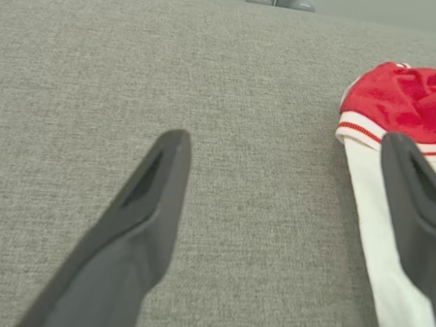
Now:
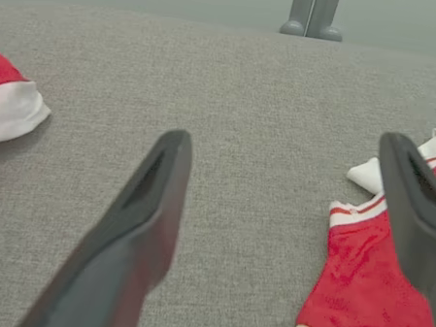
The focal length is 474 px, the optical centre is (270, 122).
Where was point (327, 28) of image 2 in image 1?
[299, 2]
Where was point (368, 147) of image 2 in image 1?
[342, 142]
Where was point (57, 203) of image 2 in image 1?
out of view
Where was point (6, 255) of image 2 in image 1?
out of view
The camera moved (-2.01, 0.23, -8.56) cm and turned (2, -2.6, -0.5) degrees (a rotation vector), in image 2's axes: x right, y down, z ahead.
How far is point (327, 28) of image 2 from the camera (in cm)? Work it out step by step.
In image 1: (299, 2)
Lens distortion: small
Corrected for the turn = (299, 2) rotated by (-2, 2.6, 0.5) degrees = (321, 19)
Shift in y = 19 - 28 = -9 px, too small to triangulate
Estimated depth ≈ 78.2 cm
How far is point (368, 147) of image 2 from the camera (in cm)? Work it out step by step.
In image 1: (342, 142)
Lens distortion: small
Corrected for the turn = (342, 142) rotated by (-2, 2.6, 0.5) degrees = (364, 160)
Shift in y = 160 - 147 = 13 px
Pixels from centre = 160 - 122 = 38 px
Depth = (focal length · move down - pixels from centre · move ahead) / shift = (474 · 0.23 - 38 · (-8.56)) / 13 = (109.02 - (-325.28)) / 13 = 434.3 / 13 = 33.4 cm
